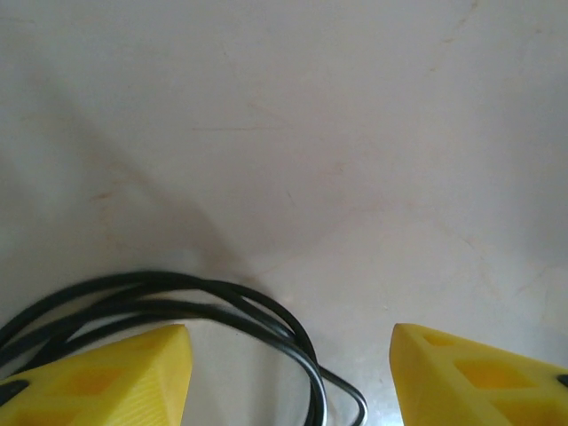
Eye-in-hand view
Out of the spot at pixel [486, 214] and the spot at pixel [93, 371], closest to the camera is the spot at pixel [93, 371].
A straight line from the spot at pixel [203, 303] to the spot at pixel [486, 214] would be one hundred thirty-two millimetres long.
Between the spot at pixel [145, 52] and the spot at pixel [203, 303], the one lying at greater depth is the spot at pixel [203, 303].
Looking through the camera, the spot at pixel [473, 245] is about one hundred sixty millimetres away.
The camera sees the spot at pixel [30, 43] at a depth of seventy-one millimetres.
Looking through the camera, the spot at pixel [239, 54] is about ninety-one millimetres away.
